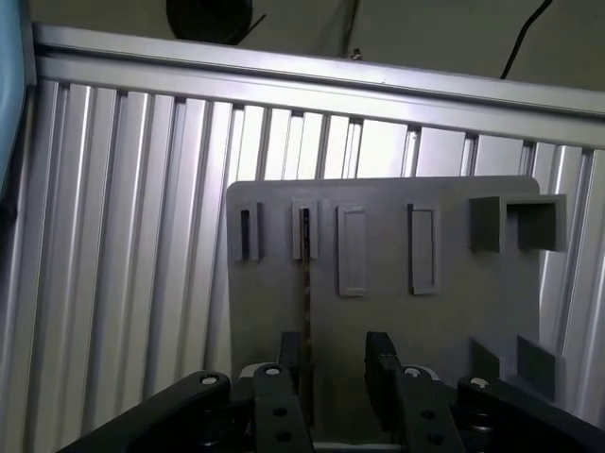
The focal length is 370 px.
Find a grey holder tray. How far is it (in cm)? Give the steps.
Location: (427, 261)
Edge pixels: (231, 313), (538, 306)
Size in pixels = sqrt((538 - 231)^2 + (313 - 306)^2) = 307 px
Physical size ≈ 20.4 cm
Depth = focal length * physical size / size in pixels = 370 * 20.4 / 307 = 24.6 cm
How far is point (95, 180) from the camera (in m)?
0.251
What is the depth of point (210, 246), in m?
0.252
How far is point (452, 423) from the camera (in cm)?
8.3
